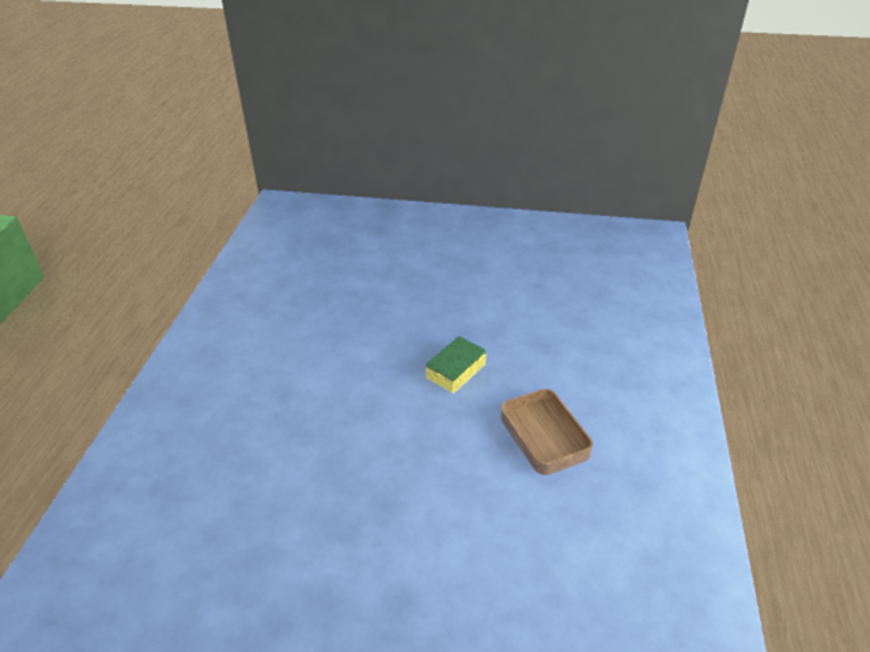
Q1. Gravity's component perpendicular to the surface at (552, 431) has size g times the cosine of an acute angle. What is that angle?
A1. 0 deg

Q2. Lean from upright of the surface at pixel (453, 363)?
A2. 90 deg

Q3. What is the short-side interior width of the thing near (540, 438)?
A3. 8.4 centimeters

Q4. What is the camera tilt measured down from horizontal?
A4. 41 deg

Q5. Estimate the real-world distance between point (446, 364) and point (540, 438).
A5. 18.8 centimeters

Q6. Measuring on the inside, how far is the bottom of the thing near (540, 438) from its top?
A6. 2.1 centimeters

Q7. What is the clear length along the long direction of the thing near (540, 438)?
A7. 12.4 centimeters

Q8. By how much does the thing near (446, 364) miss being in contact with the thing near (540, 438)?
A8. 8.4 centimeters

